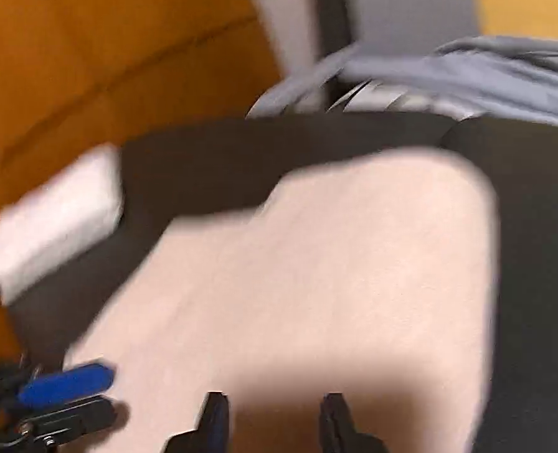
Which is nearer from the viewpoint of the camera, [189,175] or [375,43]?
[189,175]

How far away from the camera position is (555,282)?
20.2cm

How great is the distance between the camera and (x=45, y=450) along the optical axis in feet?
0.465

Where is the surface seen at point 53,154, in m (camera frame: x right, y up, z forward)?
(-0.615, 0.229, 0.926)

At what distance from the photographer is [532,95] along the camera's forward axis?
573mm

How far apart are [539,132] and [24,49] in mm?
1135

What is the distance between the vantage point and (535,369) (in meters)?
0.163

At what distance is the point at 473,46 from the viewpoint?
0.734m

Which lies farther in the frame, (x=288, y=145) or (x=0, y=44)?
(x=0, y=44)

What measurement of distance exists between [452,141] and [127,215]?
0.413 m

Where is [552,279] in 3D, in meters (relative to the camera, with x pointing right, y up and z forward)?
(0.181, -0.025, 0.205)

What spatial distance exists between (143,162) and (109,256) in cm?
29.8

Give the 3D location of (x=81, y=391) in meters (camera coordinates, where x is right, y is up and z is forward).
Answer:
(-0.121, -0.095, 0.194)

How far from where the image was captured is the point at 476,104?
64.1cm

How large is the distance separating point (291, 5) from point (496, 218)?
1.381 m

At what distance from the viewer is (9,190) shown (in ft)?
2.744

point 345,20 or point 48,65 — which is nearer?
point 48,65

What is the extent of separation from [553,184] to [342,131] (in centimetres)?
26.6

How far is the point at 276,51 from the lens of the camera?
153.4cm

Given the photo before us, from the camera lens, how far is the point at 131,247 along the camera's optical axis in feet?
1.344

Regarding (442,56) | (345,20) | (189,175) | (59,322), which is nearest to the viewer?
(59,322)

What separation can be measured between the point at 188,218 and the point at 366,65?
0.684 m

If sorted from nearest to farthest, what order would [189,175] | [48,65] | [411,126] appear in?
[411,126], [189,175], [48,65]
